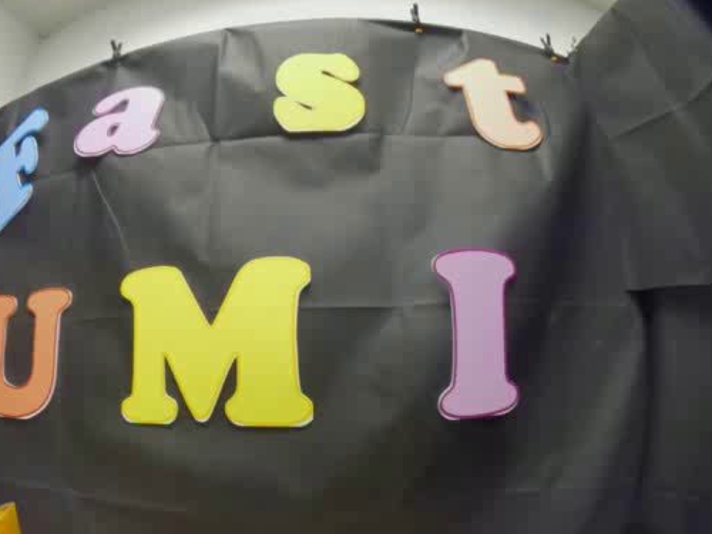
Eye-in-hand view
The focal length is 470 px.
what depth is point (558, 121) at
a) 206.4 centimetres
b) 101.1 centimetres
b)
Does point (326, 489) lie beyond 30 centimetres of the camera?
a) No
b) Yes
b)
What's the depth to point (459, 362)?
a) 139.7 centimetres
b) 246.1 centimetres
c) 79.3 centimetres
c)
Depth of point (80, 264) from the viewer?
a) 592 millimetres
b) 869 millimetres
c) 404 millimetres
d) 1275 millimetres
b)
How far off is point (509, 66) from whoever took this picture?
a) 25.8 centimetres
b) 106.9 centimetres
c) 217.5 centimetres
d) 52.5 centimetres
b)
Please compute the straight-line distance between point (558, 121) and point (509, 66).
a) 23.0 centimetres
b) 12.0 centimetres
a)
